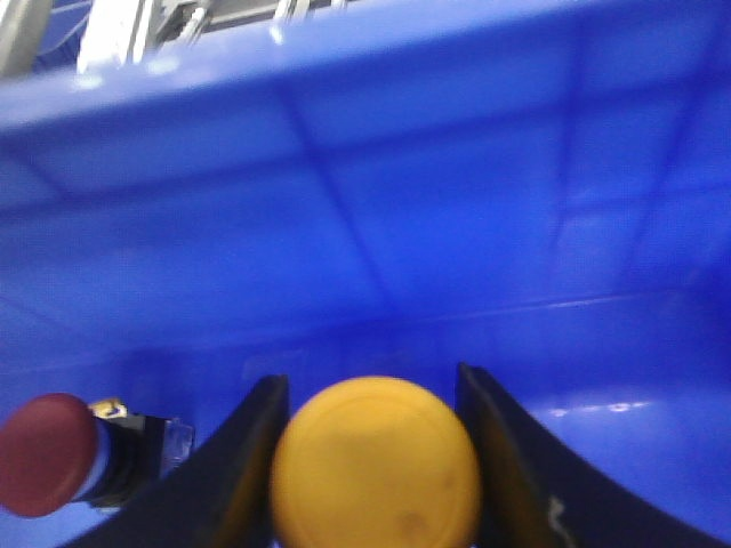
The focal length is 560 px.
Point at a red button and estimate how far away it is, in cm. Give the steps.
Pixel: (49, 440)
Edge pixels: (49, 394), (49, 513)
Span in pixels = 513 - 394 = 119 px
True span: about 3.7 cm
Distance from the camera = focal length * true span / span in pixels = 560 * 3.7 / 119 = 17.4 cm
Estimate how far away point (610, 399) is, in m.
0.215
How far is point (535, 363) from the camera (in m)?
0.226
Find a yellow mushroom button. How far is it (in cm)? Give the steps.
Pixel: (377, 470)
Edge pixels: (273, 462), (476, 462)
Span in pixels = 476 - 273 = 203 px
True span: about 3.5 cm
Distance from the camera = focal length * true span / span in pixels = 560 * 3.5 / 203 = 9.7 cm
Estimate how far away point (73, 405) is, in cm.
18.7
